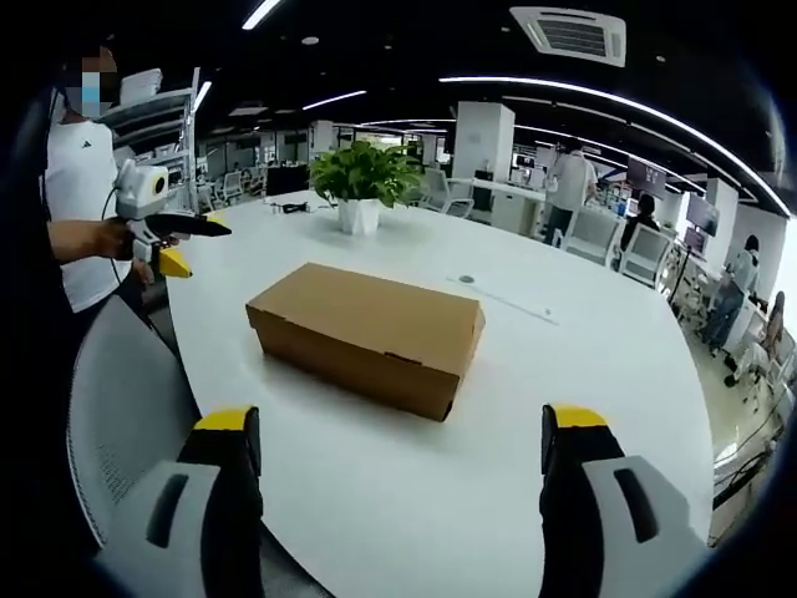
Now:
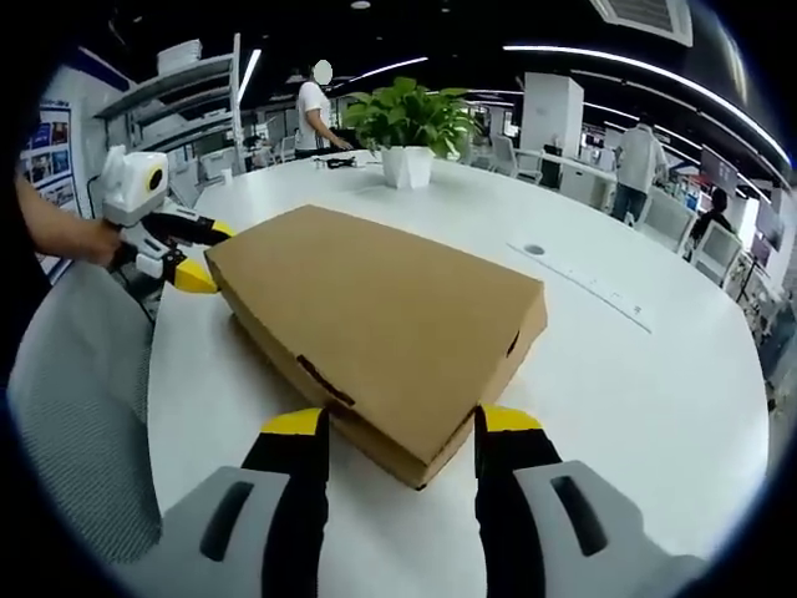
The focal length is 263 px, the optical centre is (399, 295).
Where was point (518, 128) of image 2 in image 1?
[451, 156]
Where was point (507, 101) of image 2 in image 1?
[439, 128]
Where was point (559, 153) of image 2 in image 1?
[490, 178]
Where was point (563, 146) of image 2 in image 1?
[494, 169]
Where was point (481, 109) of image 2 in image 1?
[414, 137]
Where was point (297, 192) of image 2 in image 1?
[265, 239]
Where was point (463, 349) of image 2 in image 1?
[436, 338]
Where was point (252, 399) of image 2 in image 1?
[301, 398]
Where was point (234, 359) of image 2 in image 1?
[275, 376]
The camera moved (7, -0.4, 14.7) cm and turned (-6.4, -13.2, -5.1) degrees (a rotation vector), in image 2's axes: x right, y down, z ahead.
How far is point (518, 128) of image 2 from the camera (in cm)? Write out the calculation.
Match in image 1: (451, 156)
Lens distortion: too large to triangulate
Depth ≈ 455.0 cm
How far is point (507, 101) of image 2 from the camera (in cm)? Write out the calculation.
Match in image 1: (439, 128)
Lens distortion: too large to triangulate
Depth ≈ 454.5 cm
